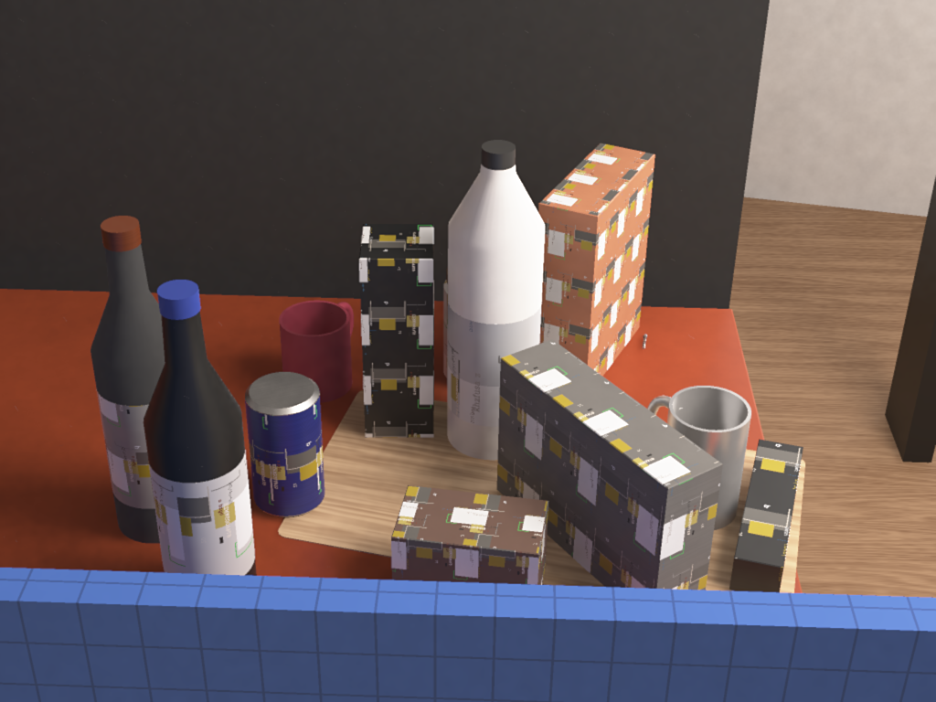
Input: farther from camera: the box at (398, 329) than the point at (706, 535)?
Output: yes
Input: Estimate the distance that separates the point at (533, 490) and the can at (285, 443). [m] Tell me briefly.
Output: Looks like 0.23 m.
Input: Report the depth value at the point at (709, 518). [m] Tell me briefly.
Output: 1.12 m from the camera.
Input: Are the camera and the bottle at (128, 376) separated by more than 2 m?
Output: no
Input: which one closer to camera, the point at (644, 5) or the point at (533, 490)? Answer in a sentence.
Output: The closer one is the point at (533, 490).
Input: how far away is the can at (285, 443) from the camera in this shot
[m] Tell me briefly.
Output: 1.22 m.
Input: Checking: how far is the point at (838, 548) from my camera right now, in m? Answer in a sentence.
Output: It's roughly 2.60 m from the lens.
